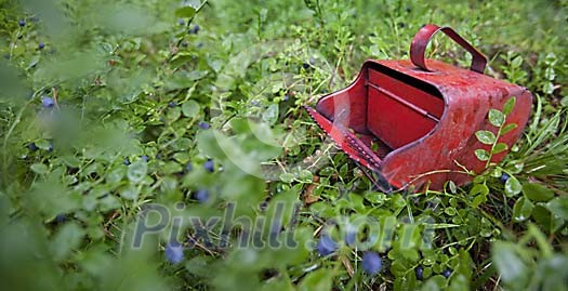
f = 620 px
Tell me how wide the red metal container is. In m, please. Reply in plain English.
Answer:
Around 0.158 m across.
